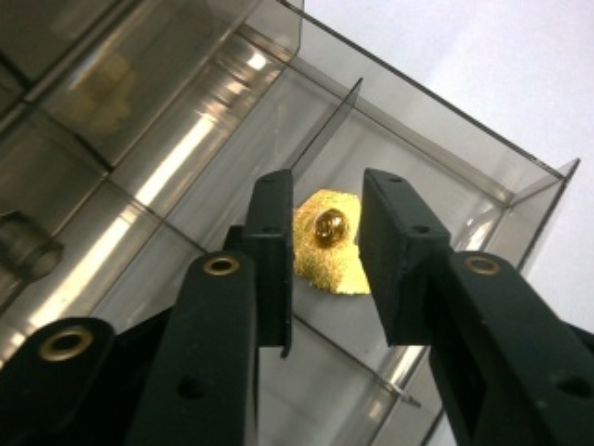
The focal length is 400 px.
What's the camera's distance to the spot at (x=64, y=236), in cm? 13.0 cm or so.
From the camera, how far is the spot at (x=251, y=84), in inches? Looks like 5.9 in.
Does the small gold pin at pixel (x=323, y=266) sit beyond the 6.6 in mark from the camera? No
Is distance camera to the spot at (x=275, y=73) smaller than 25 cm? Yes
